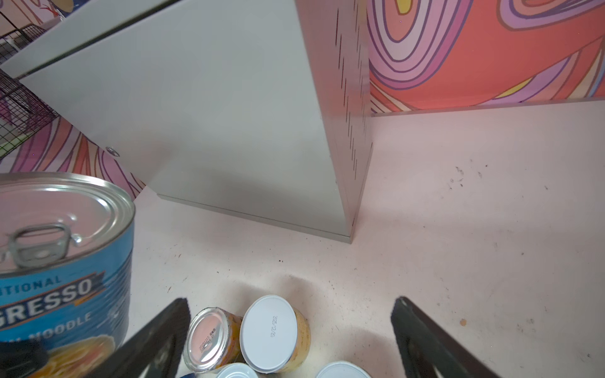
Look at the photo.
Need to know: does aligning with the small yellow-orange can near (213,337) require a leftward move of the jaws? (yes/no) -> Yes.
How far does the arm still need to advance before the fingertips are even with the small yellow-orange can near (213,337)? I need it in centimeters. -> 9.4 cm.
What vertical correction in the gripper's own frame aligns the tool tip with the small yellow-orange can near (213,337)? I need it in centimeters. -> Down: 18.2 cm.
